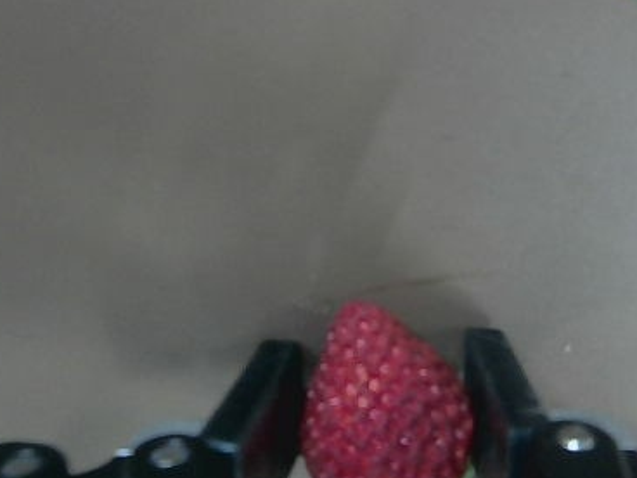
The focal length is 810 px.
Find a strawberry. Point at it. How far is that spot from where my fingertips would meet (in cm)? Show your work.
Where the fingertips would meet: at (378, 379), depth ≈ 15.9 cm
Strawberry: at (385, 437), depth ≈ 13.0 cm
Forward = object depth − fingertip depth = 13.0 − 15.9 = -2.9 cm
Right of the fingertips ≈ -0.1 cm
Down from the fingertips ≈ 0.2 cm
Distance = √(forward² + right² + down²) = √((-2.9)² + (-0.1)² + 0.2²) = 2.9 cm
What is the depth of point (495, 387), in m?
0.130
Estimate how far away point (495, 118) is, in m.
0.125
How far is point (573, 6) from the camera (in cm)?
11.6
